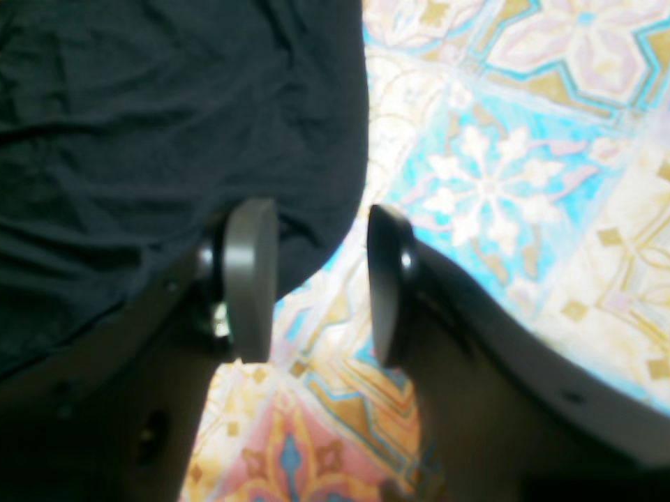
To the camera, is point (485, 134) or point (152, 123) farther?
point (152, 123)

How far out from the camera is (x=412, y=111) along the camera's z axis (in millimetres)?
207

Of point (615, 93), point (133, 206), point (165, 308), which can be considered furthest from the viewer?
point (133, 206)

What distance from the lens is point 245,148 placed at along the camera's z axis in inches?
9.47

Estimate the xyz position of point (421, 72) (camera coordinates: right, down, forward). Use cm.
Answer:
(4.6, -9.7, 20.9)

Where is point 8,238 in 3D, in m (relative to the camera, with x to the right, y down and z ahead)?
(-0.281, -0.011, 0.311)

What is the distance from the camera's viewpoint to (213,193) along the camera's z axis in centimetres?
24.2

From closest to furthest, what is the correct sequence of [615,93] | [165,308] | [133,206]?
[165,308], [615,93], [133,206]

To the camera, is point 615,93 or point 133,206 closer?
point 615,93

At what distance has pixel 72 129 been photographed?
0.311 metres

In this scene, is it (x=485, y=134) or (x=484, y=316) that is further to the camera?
(x=485, y=134)

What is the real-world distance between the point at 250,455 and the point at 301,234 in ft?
0.393

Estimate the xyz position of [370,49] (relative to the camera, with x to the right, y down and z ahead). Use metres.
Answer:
(0.020, -0.118, 0.224)

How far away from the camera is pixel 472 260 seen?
182 mm

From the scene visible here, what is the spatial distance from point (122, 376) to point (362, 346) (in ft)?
0.469

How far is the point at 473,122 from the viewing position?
0.194 meters

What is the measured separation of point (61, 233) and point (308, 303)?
219mm

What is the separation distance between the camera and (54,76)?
340 millimetres

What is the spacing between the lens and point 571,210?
173mm

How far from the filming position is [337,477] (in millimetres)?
180

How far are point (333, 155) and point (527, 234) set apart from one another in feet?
0.348

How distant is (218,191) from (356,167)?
9.2 centimetres

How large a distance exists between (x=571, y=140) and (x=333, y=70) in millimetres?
132
